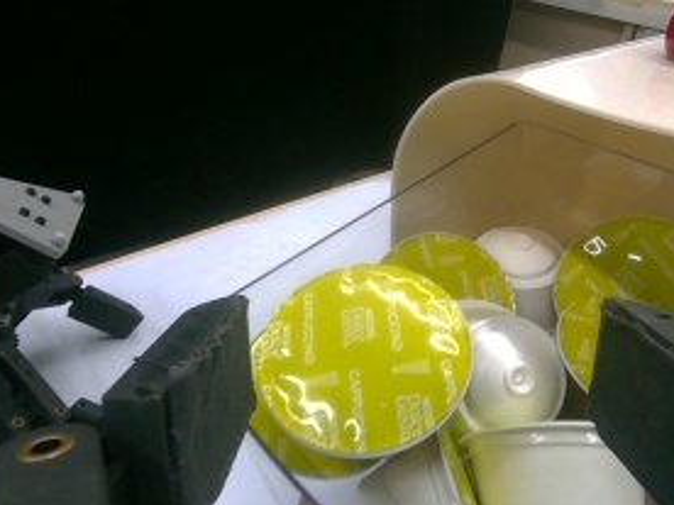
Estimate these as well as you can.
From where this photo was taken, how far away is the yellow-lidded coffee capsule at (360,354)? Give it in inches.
5.2 in
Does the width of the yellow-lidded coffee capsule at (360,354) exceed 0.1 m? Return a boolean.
False
